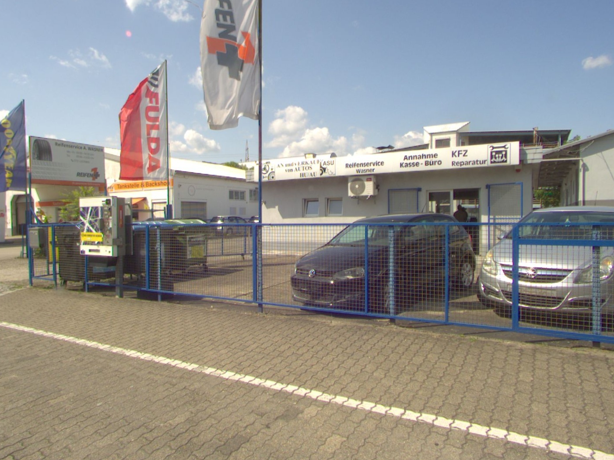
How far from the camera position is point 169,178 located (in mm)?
12845

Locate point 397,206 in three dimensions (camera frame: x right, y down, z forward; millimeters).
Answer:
(3022, -772, 14841)

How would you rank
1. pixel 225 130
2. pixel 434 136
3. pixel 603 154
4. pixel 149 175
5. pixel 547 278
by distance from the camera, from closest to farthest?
pixel 547 278 → pixel 225 130 → pixel 149 175 → pixel 603 154 → pixel 434 136

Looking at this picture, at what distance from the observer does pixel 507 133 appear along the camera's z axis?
2811 inches

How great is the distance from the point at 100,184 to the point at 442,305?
8548mm

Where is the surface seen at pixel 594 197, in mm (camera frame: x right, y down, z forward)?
(18283, -2004, 28871)

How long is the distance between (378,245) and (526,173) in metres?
9.61

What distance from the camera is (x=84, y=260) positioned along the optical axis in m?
8.22

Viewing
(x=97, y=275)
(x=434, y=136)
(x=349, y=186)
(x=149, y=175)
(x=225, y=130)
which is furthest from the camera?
(x=434, y=136)

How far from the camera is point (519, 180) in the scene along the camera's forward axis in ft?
43.2

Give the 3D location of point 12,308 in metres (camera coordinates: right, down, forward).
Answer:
(-4.87, 1.25, 6.79)

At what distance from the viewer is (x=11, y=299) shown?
24.5 ft

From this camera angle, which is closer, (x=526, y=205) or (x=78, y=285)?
(x=78, y=285)

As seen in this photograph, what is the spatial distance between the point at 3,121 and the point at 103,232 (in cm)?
1263

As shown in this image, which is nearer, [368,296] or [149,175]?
[368,296]

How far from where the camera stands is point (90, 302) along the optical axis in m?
6.94

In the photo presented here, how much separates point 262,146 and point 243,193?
3136 centimetres

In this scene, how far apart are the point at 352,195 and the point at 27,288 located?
395 inches

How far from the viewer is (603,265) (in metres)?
4.44

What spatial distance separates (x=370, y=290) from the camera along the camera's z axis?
18.1 feet

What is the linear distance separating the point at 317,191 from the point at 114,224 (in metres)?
9.71

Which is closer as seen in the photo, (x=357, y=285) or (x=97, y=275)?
(x=357, y=285)

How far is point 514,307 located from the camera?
5.62m
